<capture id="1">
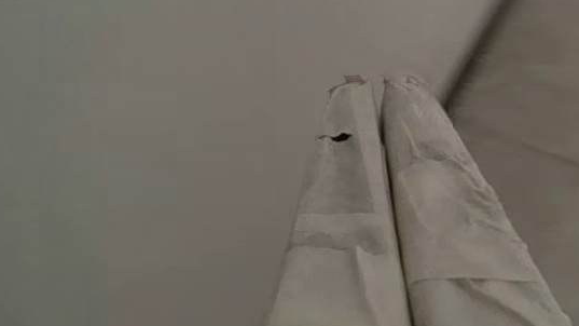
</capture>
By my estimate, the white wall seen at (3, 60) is 10 inches from the camera.
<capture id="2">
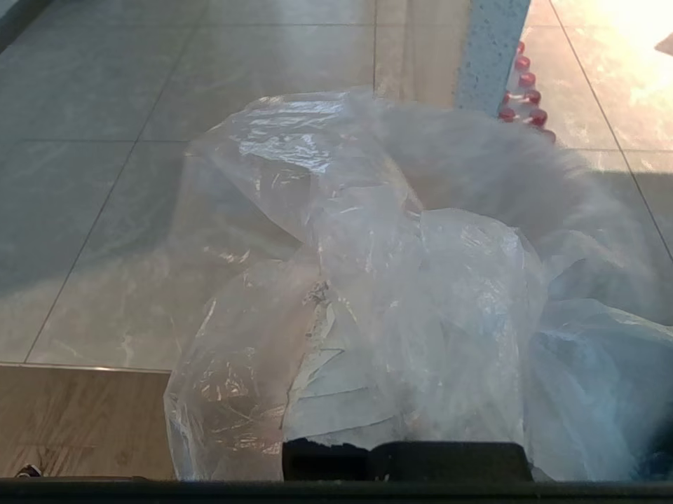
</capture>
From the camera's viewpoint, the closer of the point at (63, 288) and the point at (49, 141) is the point at (63, 288).
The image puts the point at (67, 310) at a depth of 34 inches.
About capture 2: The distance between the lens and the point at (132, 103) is 50 inches.
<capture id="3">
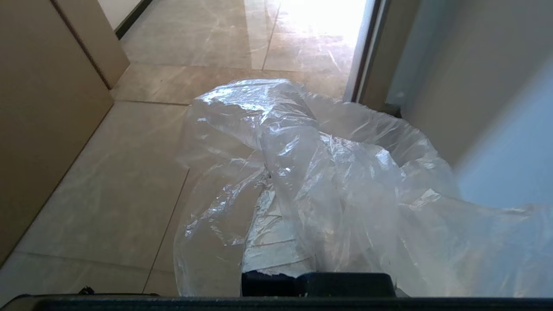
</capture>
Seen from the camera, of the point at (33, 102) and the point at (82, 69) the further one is the point at (82, 69).
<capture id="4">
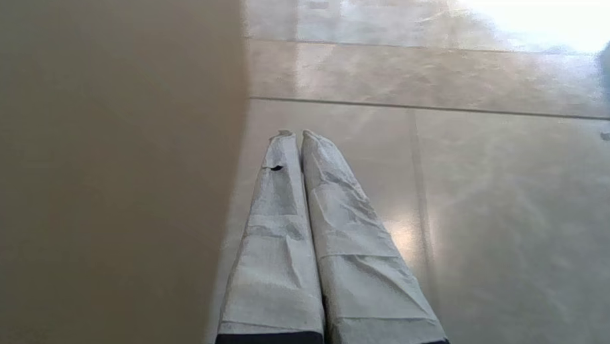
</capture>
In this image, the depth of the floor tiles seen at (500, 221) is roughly 36 inches.
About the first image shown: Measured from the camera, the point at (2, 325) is 12 inches away.
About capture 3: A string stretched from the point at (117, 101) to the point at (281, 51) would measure 29 inches.
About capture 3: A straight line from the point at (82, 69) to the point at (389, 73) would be 40 inches long.
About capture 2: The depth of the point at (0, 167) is 45 inches.
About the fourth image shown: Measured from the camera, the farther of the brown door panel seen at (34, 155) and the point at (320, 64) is the point at (320, 64).
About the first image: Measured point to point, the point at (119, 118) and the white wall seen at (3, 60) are 3 inches apart.
